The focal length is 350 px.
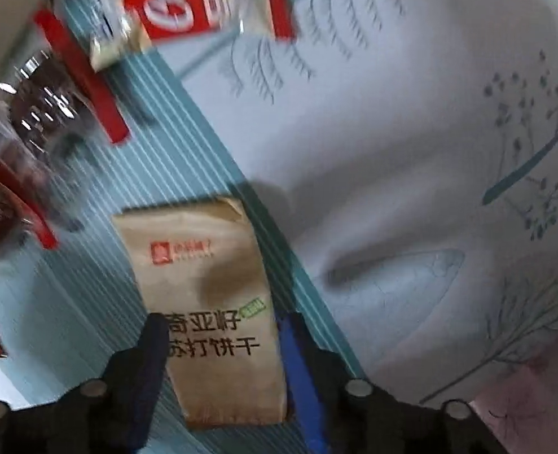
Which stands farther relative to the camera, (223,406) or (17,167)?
(223,406)

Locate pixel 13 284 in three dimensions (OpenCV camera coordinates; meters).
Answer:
(-0.155, 0.034, 0.158)

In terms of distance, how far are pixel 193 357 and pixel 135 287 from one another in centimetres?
4.5

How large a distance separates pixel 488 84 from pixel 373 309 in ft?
0.40

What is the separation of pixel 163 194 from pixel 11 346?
164 millimetres

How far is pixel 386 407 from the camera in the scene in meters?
0.07

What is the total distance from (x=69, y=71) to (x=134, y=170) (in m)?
0.05

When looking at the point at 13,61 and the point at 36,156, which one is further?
the point at 36,156

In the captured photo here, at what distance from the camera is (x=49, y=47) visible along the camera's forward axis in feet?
0.36

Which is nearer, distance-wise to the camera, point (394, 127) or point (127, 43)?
point (127, 43)

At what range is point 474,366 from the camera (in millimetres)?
171

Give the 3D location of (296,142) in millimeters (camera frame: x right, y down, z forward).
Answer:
(8, -34, 137)

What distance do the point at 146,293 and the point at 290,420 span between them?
0.11 meters

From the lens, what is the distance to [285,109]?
0.13 m

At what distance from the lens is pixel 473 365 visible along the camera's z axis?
170 millimetres

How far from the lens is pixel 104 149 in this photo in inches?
5.38

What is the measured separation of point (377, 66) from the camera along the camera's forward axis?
0.13m

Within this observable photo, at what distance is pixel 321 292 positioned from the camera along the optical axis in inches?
6.14

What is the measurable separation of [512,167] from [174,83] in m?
0.16

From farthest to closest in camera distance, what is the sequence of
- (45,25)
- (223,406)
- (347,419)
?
1. (223,406)
2. (45,25)
3. (347,419)

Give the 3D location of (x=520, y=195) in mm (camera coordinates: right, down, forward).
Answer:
(123, -16, 143)

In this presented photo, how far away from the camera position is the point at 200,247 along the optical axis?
0.441 ft

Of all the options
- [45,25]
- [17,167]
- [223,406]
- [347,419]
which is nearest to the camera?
[347,419]
